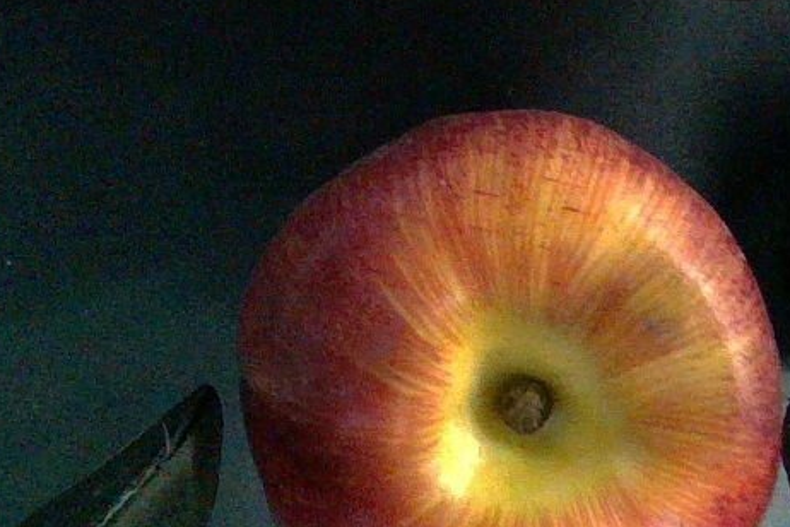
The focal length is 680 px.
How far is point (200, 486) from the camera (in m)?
0.090
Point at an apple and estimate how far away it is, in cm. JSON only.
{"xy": [411, 272], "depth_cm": 7.7}
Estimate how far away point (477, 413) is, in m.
0.081
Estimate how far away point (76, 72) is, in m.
0.131
